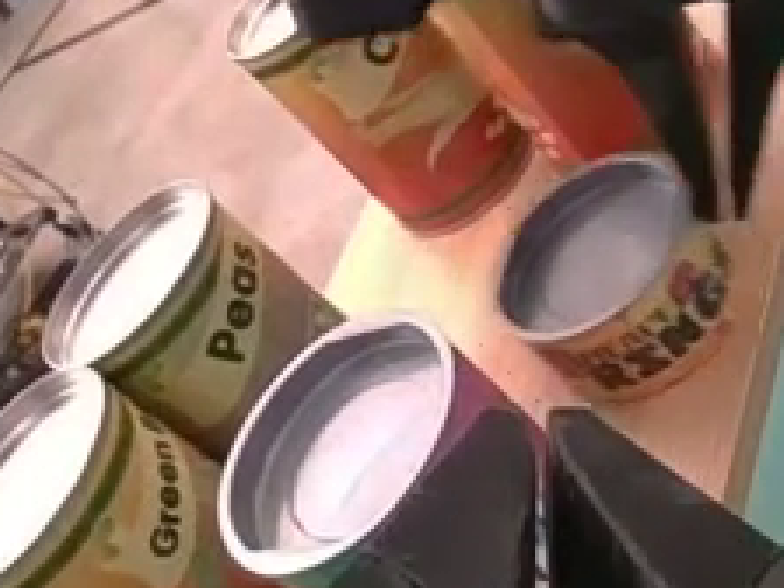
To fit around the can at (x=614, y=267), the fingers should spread 5 cm.
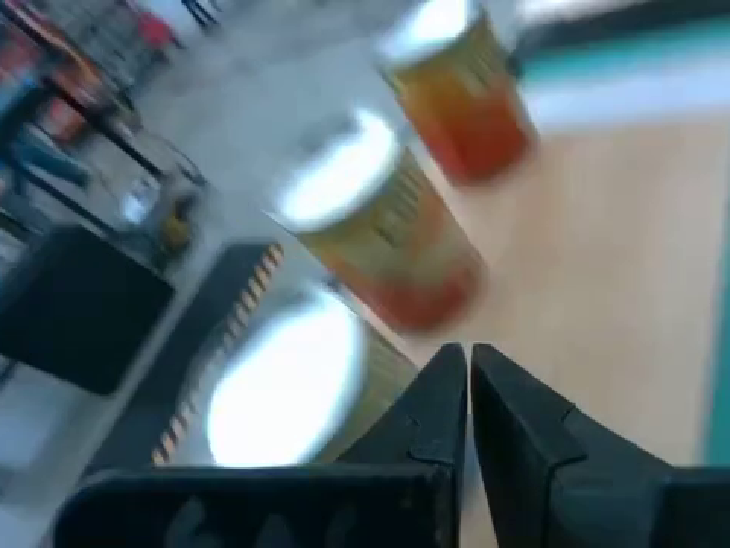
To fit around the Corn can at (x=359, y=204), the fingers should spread 6 cm.
